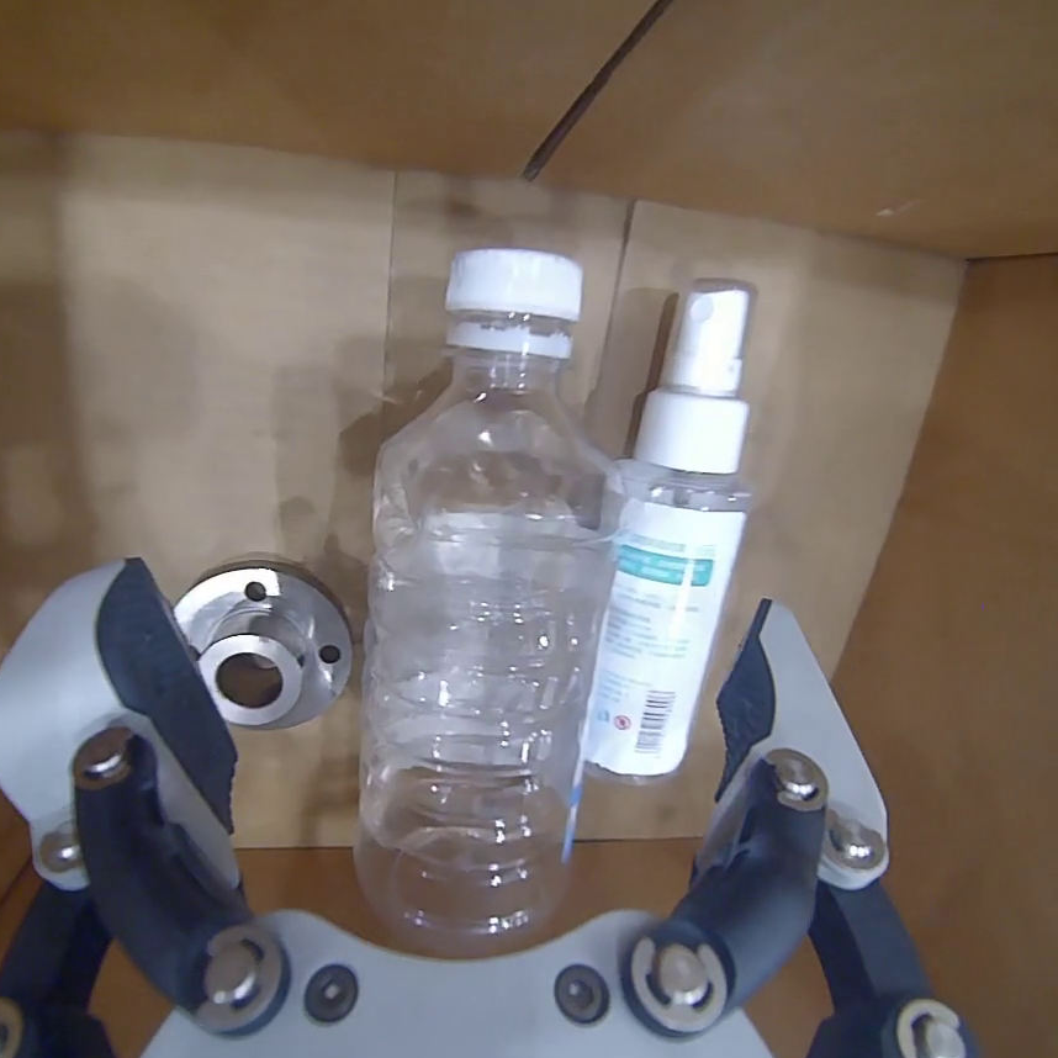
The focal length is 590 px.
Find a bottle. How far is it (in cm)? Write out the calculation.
Position in the image: (686, 506)
Edges: (648, 782), (709, 281)
Size in the image = √((709 − 648)² + (782 − 281)²) = 505 px
True size ≈ 14.5 cm
Distance from the camera = focal length × true size / size in the image = 590 × 14.5 / 505 = 16.9 cm
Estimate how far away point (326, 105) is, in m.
0.117
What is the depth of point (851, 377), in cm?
18.5
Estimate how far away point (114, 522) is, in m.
0.174
